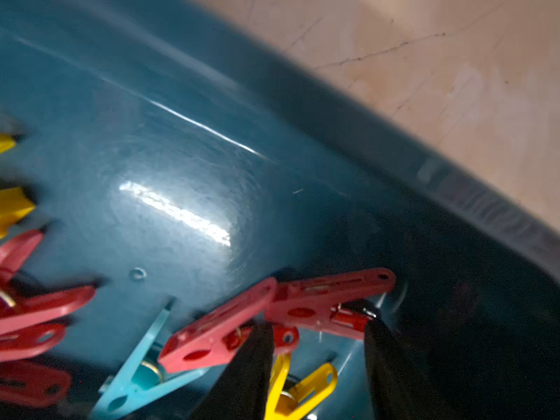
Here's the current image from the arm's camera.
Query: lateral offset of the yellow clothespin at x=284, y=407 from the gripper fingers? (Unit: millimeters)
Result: left 15
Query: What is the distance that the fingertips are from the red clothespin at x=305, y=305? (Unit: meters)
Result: 0.015
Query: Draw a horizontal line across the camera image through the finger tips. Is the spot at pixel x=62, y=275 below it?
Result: no
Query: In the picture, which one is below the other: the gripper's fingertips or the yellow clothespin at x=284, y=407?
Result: the yellow clothespin at x=284, y=407
